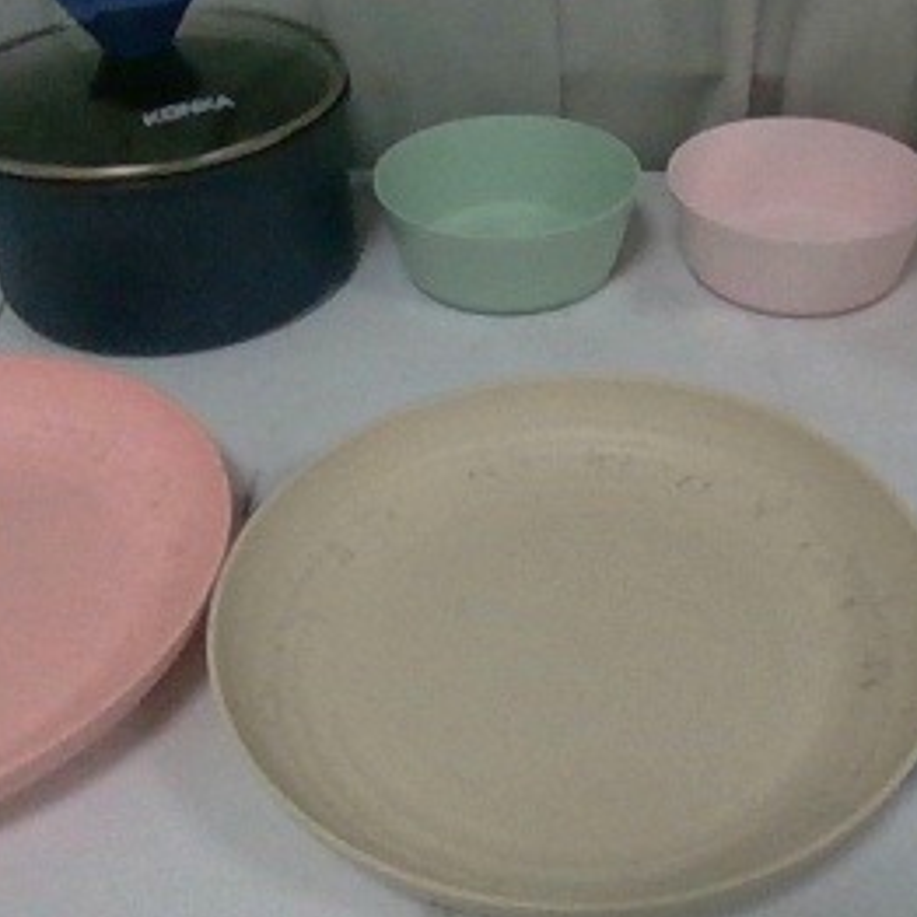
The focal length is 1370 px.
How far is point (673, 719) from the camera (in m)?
0.419
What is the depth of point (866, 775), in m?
0.378
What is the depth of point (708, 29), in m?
0.637
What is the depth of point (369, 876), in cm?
36.2
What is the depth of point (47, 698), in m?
0.409
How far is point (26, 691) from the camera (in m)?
0.410
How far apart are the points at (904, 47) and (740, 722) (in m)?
0.366
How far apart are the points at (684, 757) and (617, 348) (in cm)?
22.2
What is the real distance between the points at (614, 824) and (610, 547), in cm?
13.5
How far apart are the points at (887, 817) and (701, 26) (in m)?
0.392
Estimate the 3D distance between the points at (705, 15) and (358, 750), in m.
0.385
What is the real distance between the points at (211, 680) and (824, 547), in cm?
20.3
